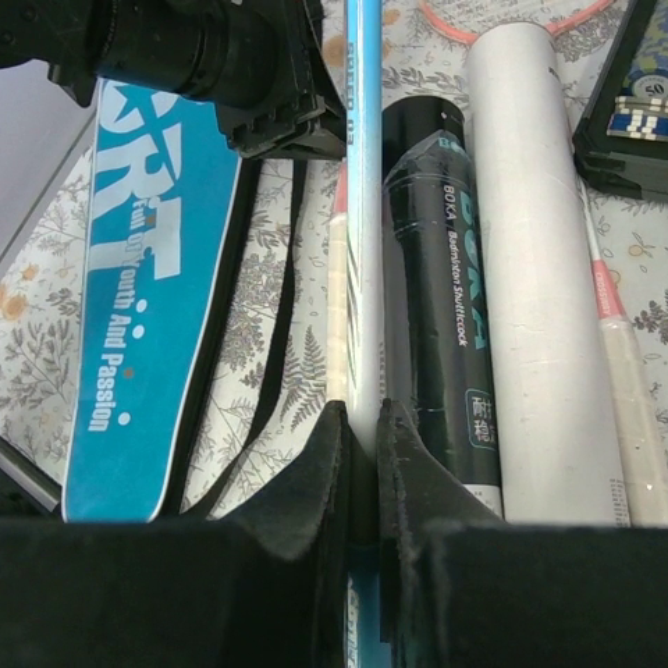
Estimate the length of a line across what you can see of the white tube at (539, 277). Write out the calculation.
Real size ≈ 5.9 cm
Endpoints: (487, 283), (588, 272)
Size in the image = √((588 − 487)² + (283 − 272)²) = 102 px
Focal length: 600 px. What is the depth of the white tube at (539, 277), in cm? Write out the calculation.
Distance = focal length × real size ÷ size in the image = 600 × 5.9 ÷ 102 = 34.7 cm
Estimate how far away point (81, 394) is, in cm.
50.9
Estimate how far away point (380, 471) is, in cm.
9.8
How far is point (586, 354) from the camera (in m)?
0.34
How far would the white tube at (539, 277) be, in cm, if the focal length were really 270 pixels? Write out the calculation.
Distance = focal length × real size ÷ size in the image = 270 × 5.9 ÷ 102 = 15.6 cm
